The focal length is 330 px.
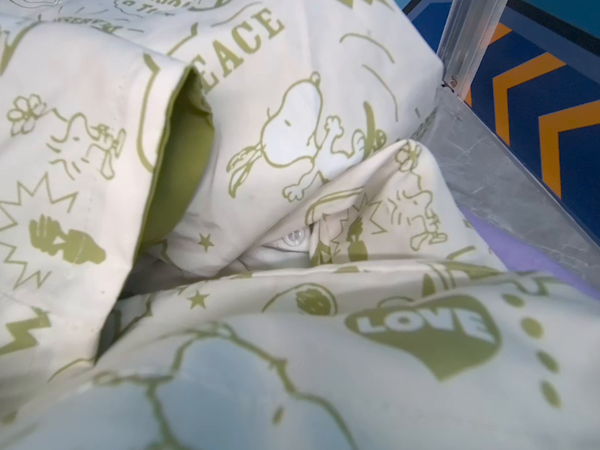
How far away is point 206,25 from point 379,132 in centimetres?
7.4

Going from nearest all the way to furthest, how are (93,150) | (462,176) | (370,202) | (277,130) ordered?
(93,150), (277,130), (370,202), (462,176)

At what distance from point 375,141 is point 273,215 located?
4.8 cm

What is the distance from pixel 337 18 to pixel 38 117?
106mm

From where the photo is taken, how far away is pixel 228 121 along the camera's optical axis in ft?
0.376

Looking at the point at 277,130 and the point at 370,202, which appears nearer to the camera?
the point at 277,130

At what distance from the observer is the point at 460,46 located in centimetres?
42.8

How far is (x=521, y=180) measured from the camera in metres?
0.286

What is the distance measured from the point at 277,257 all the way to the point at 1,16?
13.1 centimetres

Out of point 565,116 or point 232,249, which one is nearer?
point 232,249

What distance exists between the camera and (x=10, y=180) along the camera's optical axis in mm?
92

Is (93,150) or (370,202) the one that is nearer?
(93,150)

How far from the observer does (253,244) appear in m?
0.146

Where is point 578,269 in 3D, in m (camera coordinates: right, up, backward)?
(0.179, -0.027, -0.231)

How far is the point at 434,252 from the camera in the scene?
0.406ft

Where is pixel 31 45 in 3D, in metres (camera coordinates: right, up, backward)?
(-0.085, 0.053, -0.094)

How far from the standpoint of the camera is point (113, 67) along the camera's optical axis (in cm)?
8.9

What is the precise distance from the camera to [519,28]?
0.372 meters

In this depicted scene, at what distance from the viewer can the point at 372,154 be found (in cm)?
12.9

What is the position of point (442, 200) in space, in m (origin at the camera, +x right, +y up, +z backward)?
(0.054, 0.009, -0.131)

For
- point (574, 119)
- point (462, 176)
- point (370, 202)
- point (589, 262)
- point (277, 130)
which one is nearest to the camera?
point (277, 130)

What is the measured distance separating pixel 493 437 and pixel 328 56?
0.361 feet
